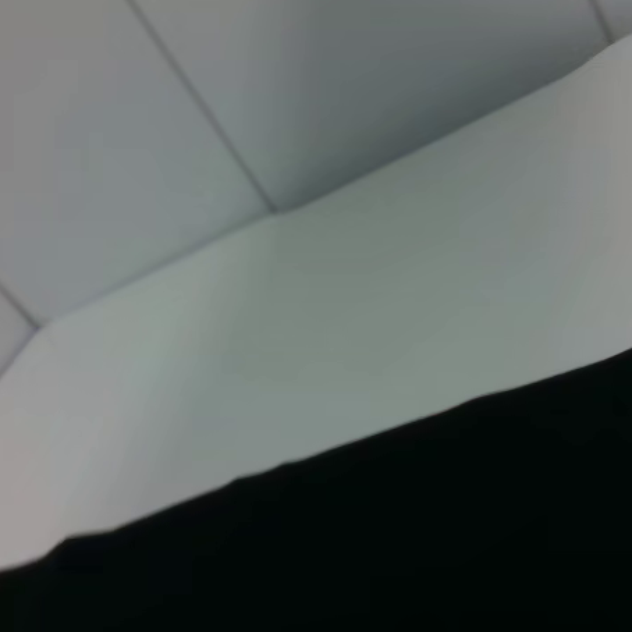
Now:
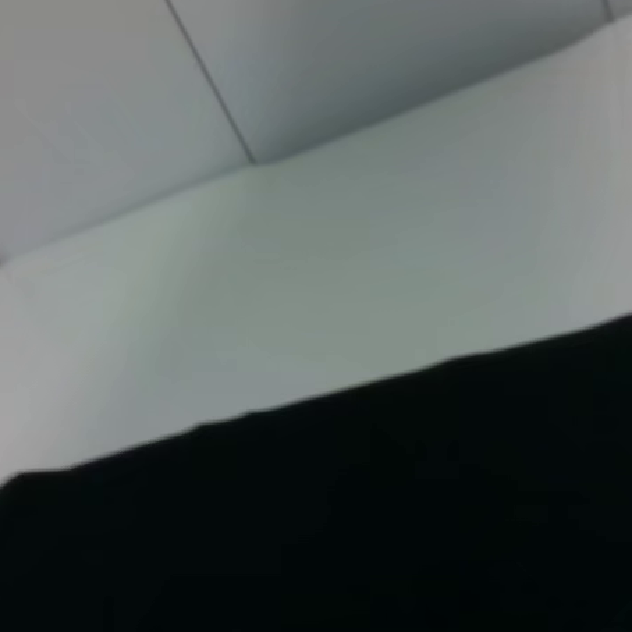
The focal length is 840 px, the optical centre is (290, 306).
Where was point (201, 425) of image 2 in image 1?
[237, 479]
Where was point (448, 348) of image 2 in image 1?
[471, 387]
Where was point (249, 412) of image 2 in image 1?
[283, 463]
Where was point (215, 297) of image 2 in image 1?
[244, 348]
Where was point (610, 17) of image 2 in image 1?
[609, 40]
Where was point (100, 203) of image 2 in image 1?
[130, 263]
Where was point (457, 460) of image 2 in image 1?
[485, 501]
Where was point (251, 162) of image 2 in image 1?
[271, 210]
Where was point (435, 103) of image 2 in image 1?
[445, 139]
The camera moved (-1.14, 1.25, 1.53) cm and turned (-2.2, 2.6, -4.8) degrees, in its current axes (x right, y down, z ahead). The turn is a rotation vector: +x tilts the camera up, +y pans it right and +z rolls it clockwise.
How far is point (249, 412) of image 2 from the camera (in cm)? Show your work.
Same point in image 1: (283, 463)
Lens distortion: small
With the camera's turn undone = (283, 463) rotated by (2.2, -2.6, 4.8) degrees = (233, 427)
Disparity in x = 233 - 249 = -16 px
Pixels from centre = 233 - 290 = -57 px
Depth = (focal length × move right - pixels from centre × move ahead) / disparity = (840 × (-1.14) - (-57) × 1.53) / (-16) = (-957.6 - (-87.21)) / (-16) = -870.39 / (-16) = 54.4 cm
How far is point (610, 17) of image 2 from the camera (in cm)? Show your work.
Same point in image 1: (609, 40)
Lens distortion: small
With the camera's turn undone = (609, 40) rotated by (2.2, -2.6, 4.8) degrees = (592, 35)
Disparity in x = 592 - 610 = -18 px
Pixels from centre = 592 - 290 = 302 px
Depth = (focal length × move right - pixels from centre × move ahead) / disparity = (840 × (-1.14) - 302 × 1.53) / (-18) = (-957.6 - 462.06) / (-18) = -1419.66 / (-18) = 78.9 cm
